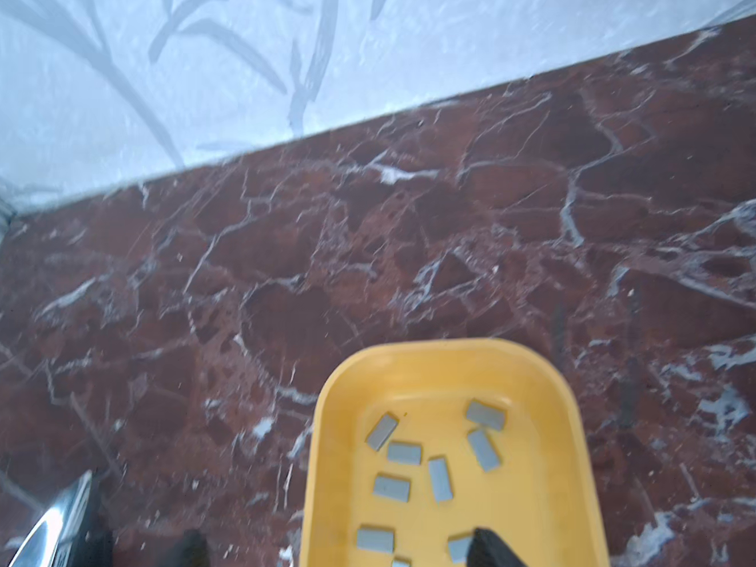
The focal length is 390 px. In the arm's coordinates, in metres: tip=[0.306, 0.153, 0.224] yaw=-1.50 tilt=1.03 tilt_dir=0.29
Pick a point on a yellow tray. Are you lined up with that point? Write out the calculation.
Yellow tray: pixel (532, 500)
Going straight down, the gripper lands at: (432, 558)
Gap right in the picture: about 0.071 m
Gap up in the picture: about 0.032 m
Picture right, in the arm's axes = (cos(yaw), sin(yaw)) = (cos(-1.50), sin(-1.50)) = (0.071, -0.997)
Picture up, in the arm's axes = (-sin(yaw), cos(yaw)) = (0.997, 0.071)
Move = gap right * picture right + gap up * picture up = 0.071 * (0.071, -0.997) + 0.032 * (0.997, 0.071) = (0.037, -0.069) m
Target = tip + move = (0.306, 0.153) + (0.037, -0.069) = (0.343, 0.084) m
Length of the move = sqrt(0.037^2 + (-0.069)^2) = 0.078 m
Lined up (within 0.02 m)? 0.078 >= 0.02, so no
